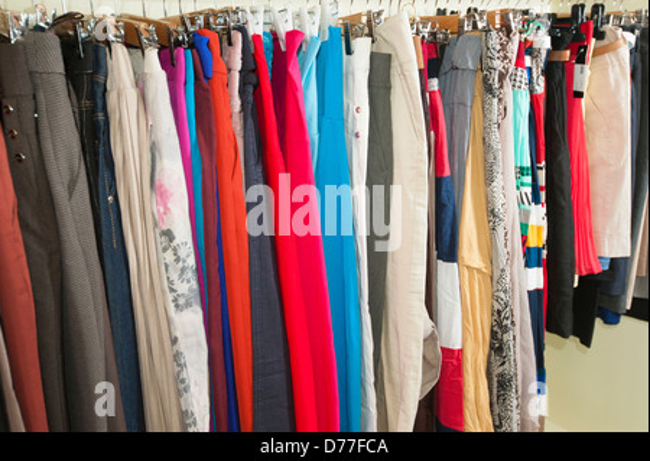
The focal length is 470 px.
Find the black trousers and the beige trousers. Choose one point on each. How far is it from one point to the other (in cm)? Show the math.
Black trousers: pixel (263, 283), depth ≈ 92.1 cm
Beige trousers: pixel (405, 244), depth ≈ 97.6 cm
Offset in the image plane ≈ 29.8 cm
Depth offset = 97.6 - 92.1 = 5.5 cm
Total distance = √(offset in the image plane² + depth offset²) = √(29.8² + 5.5²) = 30.3 cm
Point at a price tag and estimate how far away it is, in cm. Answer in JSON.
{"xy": [579, 72], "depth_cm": 109.3}
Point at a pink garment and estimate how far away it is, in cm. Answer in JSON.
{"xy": [308, 242], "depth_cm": 91.2}
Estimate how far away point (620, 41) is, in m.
1.084
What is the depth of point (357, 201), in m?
0.955
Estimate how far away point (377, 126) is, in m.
0.982
